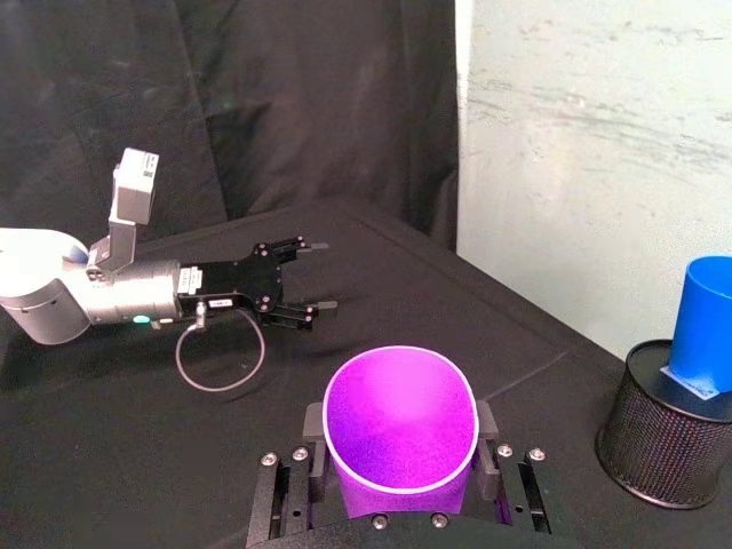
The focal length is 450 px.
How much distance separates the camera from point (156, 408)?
1.495 ft

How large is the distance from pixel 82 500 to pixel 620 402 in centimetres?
44.5

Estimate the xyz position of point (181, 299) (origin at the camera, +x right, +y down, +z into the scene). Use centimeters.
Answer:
(-17.1, 2.2, 41.8)

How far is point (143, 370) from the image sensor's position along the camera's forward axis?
508 millimetres

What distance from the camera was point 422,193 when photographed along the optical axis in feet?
3.38

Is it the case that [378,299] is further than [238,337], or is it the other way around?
[378,299]

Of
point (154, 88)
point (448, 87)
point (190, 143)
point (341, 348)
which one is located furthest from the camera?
point (448, 87)

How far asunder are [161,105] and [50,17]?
170 mm

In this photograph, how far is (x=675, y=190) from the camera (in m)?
0.63

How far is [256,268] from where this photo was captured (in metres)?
0.45

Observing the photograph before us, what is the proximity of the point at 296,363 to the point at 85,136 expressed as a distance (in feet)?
1.69

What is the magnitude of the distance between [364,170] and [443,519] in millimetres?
875

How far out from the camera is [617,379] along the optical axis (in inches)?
17.81

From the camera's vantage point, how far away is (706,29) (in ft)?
1.80

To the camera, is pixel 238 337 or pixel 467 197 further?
pixel 467 197

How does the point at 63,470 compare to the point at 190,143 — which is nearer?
the point at 63,470

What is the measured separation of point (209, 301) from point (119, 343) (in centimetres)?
21.0

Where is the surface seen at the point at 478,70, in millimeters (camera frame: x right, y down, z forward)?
(233, -422, 921)

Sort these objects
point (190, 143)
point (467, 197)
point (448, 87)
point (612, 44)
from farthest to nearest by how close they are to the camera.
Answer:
1. point (467, 197)
2. point (448, 87)
3. point (190, 143)
4. point (612, 44)

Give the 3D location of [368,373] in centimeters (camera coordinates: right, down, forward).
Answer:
(0.1, 3.5, 16.3)

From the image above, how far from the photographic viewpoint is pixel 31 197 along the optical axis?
0.70 m

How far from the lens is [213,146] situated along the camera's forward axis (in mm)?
793

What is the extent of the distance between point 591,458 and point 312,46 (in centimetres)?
75.0
